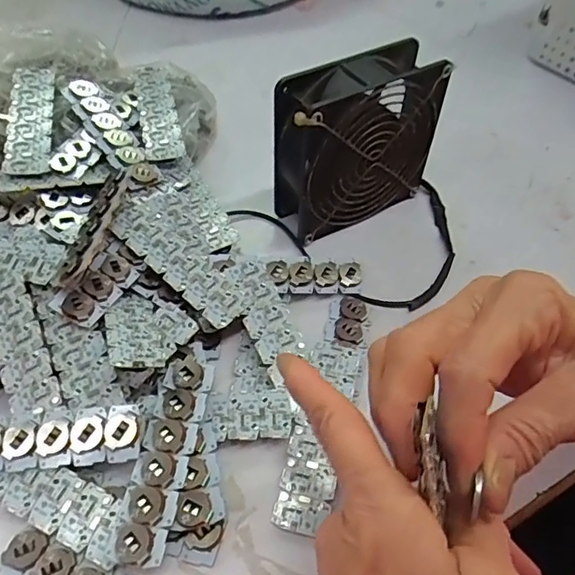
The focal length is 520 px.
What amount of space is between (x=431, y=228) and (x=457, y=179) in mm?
73

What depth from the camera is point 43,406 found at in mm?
290

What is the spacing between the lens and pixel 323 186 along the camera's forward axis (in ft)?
1.199

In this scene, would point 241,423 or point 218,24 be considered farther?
point 218,24

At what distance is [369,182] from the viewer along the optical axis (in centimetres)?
38.6

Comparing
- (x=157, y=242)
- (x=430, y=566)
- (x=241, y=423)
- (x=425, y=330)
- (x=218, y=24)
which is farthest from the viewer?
(x=218, y=24)

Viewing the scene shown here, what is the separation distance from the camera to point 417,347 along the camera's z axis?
0.627 feet

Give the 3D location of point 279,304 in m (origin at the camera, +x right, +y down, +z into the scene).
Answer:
(-0.005, 0.011, 0.337)

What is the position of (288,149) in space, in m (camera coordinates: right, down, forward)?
(0.001, -0.097, 0.364)

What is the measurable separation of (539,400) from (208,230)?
0.820 feet

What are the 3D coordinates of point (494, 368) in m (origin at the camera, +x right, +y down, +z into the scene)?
(0.070, 0.027, 0.176)

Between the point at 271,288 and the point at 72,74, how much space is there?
25.3cm

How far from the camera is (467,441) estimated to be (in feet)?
0.583

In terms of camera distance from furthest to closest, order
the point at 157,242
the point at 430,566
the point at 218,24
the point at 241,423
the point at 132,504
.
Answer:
the point at 218,24 > the point at 157,242 > the point at 241,423 > the point at 132,504 > the point at 430,566

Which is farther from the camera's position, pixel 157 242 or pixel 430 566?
pixel 157 242

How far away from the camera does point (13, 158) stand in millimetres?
364

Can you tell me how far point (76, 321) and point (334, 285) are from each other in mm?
170

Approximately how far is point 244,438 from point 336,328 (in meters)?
0.098

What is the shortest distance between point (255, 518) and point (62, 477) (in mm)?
104

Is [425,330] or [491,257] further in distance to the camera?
[491,257]

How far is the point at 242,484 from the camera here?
0.288 meters

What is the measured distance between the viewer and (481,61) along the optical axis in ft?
1.918

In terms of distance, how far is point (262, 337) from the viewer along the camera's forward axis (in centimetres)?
32.7
